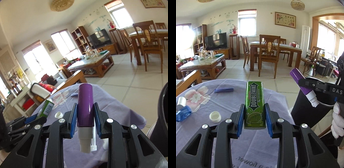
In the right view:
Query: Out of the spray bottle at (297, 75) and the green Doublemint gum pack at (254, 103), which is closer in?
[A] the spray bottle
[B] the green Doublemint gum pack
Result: B
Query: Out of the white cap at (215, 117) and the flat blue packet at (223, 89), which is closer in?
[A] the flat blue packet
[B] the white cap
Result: B
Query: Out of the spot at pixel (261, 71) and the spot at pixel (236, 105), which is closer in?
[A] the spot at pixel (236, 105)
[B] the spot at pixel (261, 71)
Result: A
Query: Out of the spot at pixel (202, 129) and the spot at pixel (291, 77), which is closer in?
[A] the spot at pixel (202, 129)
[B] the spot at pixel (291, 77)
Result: A
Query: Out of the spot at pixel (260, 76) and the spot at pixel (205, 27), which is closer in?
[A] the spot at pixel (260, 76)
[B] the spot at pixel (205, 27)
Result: A
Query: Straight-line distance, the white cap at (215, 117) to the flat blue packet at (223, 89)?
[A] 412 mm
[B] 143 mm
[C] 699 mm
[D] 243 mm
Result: B
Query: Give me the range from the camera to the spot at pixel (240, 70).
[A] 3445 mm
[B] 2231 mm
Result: B
